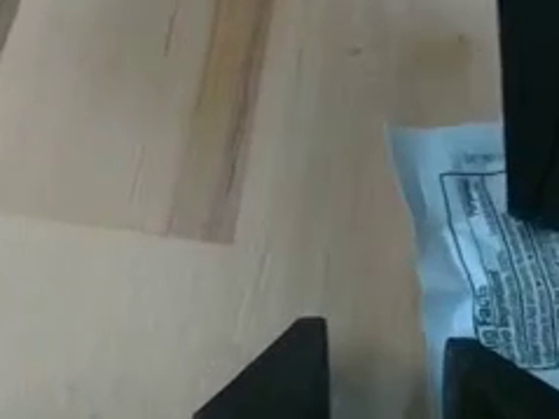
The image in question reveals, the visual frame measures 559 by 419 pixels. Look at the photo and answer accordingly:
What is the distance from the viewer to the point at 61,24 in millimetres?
132

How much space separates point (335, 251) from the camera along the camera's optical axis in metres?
0.117

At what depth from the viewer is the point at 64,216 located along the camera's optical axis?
0.117 metres

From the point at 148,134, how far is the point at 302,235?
1.18 inches

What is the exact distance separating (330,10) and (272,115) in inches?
0.99

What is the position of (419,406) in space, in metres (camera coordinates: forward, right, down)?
(0.107, 0.020, 0.028)

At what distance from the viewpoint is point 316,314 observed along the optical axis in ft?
0.368

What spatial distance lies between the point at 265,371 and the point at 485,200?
0.169 ft

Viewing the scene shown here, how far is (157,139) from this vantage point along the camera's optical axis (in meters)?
0.124

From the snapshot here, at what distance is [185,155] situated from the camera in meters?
0.123

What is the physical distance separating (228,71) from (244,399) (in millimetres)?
65

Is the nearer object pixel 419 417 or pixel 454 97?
pixel 419 417

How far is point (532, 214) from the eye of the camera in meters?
0.114

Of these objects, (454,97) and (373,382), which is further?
(454,97)

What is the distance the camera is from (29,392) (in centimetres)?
10.5

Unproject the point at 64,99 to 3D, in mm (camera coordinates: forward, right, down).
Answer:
(126, -35, -18)

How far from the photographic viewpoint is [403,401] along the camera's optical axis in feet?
0.352

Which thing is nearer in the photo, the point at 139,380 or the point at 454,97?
the point at 139,380

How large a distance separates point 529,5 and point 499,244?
38 millimetres

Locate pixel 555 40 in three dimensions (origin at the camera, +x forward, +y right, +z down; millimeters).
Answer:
(100, 37, -22)

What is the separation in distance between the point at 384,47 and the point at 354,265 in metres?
0.042
